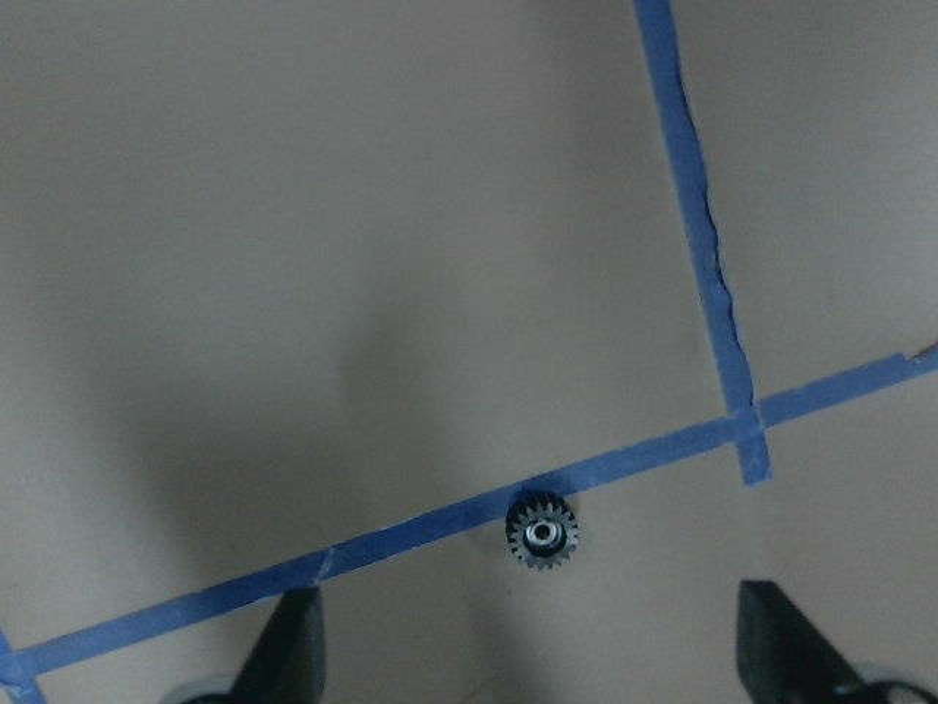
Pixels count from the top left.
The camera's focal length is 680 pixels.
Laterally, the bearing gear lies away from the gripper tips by 0.9 cm to the right.
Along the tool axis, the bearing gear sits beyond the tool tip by 5.1 cm.
